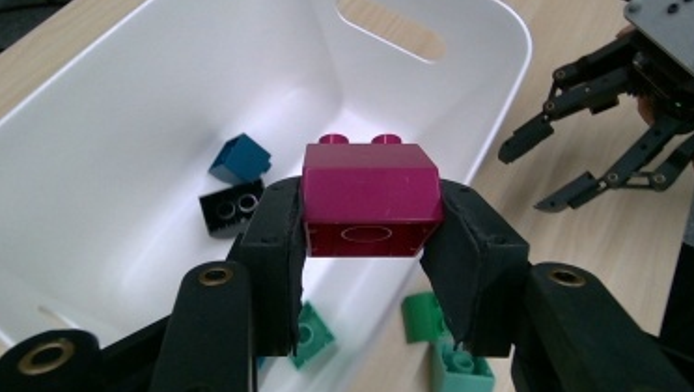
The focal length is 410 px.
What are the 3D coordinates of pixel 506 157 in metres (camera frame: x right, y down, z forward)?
(0.116, -0.028, 0.298)

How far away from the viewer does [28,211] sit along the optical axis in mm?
194

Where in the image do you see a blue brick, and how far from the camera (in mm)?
[241, 161], 300 mm

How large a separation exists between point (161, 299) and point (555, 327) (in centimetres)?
27.3

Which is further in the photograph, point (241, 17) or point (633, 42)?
point (241, 17)

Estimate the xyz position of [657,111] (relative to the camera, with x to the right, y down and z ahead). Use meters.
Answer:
(0.186, -0.051, 0.246)

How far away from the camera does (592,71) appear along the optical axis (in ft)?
0.876

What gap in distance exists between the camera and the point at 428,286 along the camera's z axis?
30.1cm

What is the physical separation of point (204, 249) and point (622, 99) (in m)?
0.402

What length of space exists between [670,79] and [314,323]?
9.76 inches

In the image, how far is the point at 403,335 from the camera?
28.5 cm

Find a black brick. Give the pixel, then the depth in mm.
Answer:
[230, 210], 287 mm

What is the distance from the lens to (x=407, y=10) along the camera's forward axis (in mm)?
253

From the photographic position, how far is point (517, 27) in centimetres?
21.4

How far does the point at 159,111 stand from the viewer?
0.251 meters

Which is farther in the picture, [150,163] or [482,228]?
[150,163]

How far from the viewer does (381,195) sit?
9.5 centimetres

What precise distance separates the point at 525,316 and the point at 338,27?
0.876ft

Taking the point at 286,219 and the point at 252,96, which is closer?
the point at 286,219

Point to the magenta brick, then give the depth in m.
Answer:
[368, 200], 0.094 m
